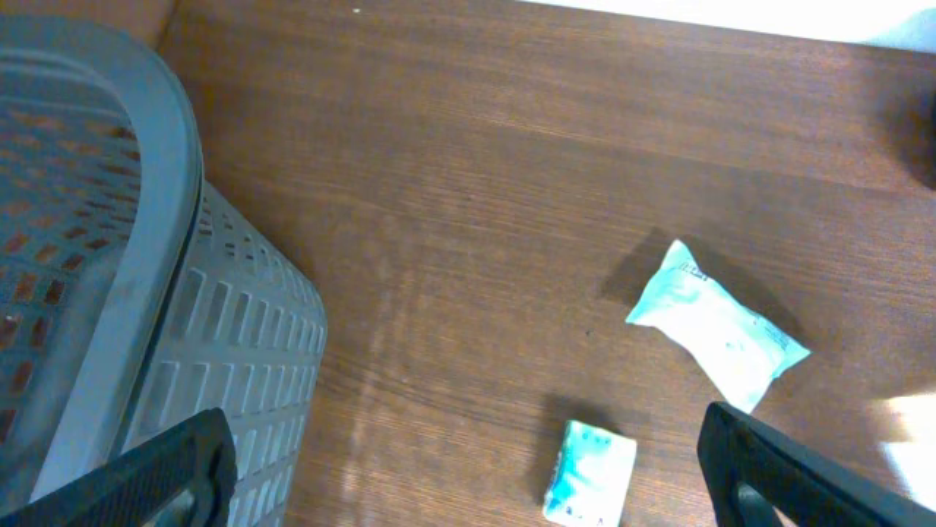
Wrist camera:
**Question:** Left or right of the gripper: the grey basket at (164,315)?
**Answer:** left

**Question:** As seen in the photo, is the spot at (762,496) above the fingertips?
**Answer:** no

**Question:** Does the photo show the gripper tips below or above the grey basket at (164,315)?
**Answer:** below

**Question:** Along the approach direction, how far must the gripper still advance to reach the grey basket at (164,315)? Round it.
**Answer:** 0.06 metres

